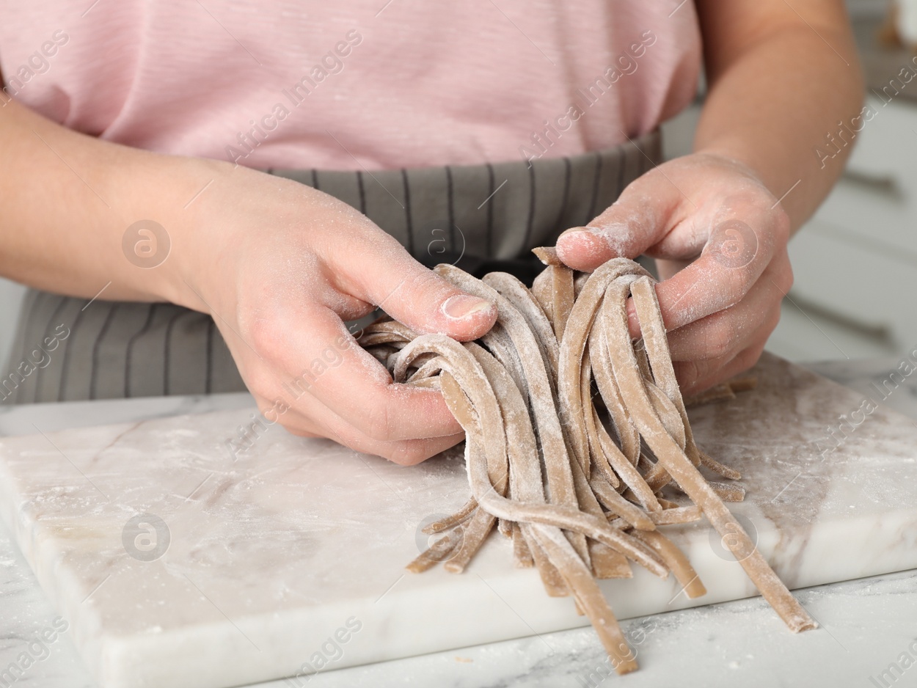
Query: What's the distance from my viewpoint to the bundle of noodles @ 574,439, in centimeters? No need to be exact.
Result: About 80cm
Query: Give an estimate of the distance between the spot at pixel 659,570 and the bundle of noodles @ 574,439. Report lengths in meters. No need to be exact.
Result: About 0.09m
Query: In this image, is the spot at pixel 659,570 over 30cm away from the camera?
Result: Yes
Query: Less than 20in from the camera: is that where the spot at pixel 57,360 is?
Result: No
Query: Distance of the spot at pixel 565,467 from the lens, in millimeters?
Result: About 776mm
